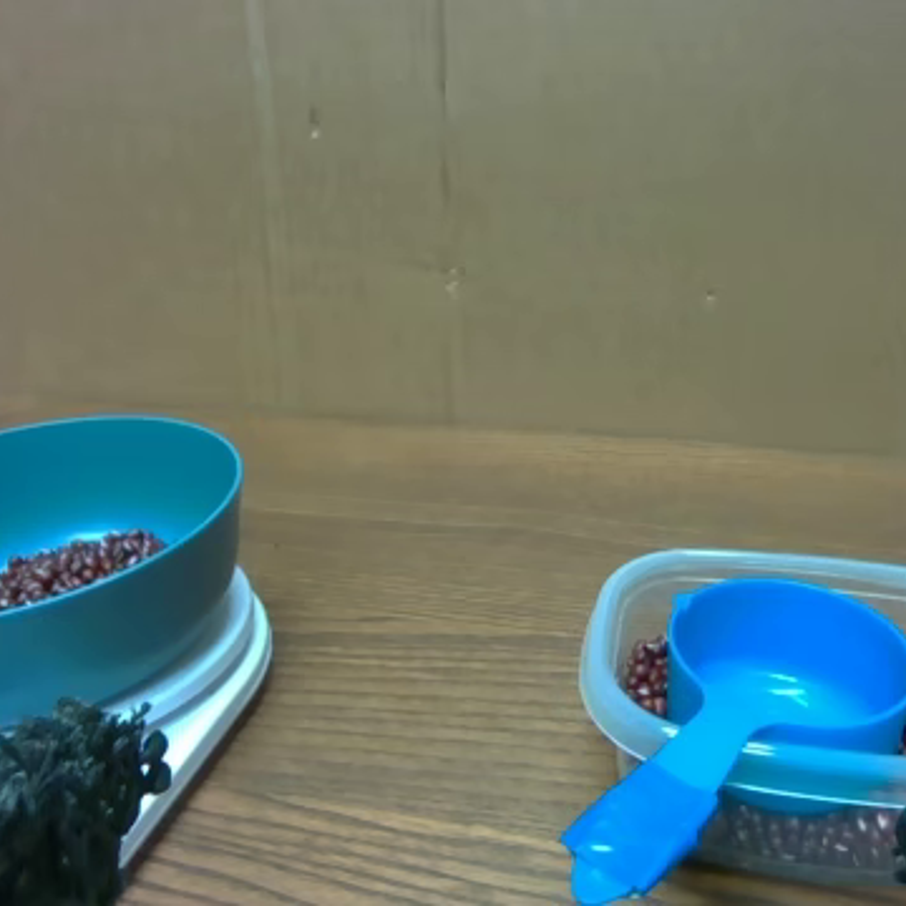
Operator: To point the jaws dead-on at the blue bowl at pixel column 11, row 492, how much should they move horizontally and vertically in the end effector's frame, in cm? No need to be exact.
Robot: Go 25 cm left and 11 cm down.
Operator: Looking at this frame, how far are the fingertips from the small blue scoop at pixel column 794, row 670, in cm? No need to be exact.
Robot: Looks like 26 cm.
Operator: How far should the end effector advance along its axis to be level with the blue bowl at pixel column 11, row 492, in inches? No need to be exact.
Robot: The blue bowl at pixel column 11, row 492: 11 in.
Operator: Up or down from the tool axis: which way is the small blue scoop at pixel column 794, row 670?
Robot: Move down.
